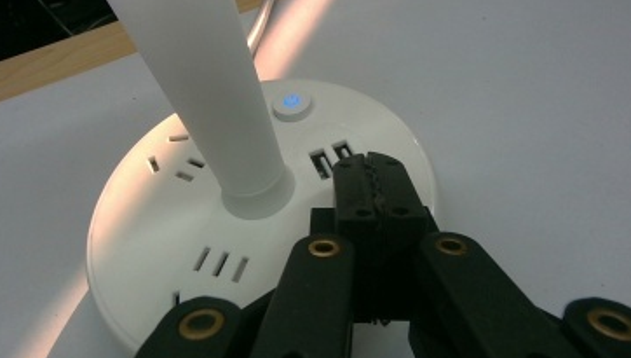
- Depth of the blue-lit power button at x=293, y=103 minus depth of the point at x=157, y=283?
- 0.036m.
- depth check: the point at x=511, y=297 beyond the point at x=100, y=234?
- No.
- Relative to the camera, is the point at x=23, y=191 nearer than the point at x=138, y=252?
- No.
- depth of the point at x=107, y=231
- 0.124m.
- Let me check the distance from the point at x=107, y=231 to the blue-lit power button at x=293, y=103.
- 0.078m.
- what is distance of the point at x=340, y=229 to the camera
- 0.079m.
